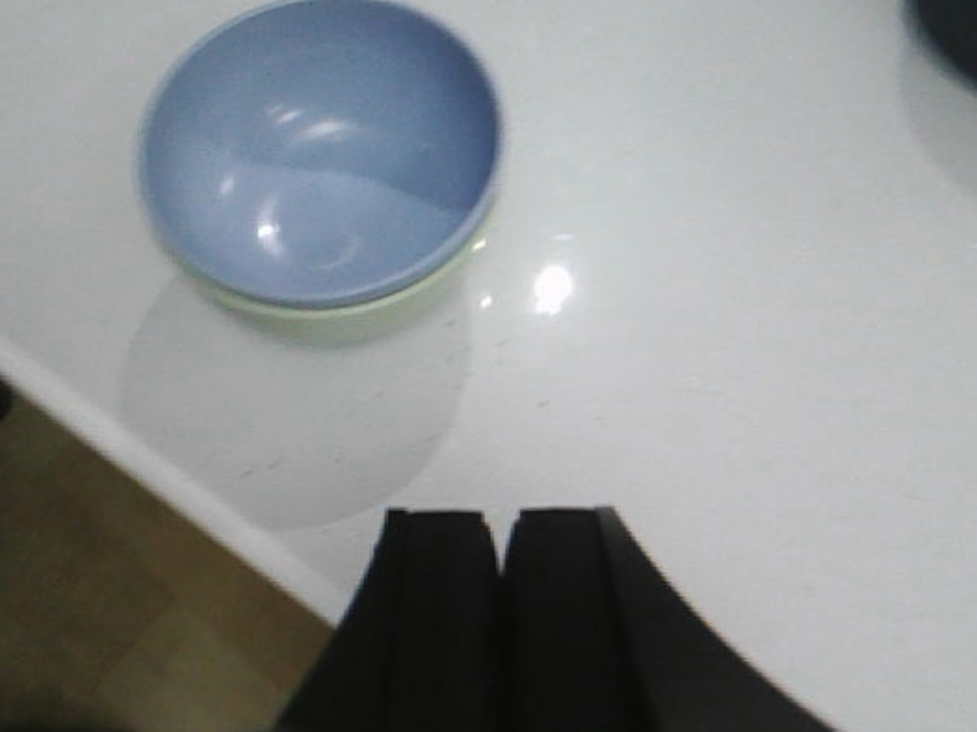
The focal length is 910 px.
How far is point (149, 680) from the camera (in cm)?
103.3
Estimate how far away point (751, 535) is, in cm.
34.4
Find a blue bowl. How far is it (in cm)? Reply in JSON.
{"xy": [318, 149], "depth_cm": 39.6}
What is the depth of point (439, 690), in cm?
8.1
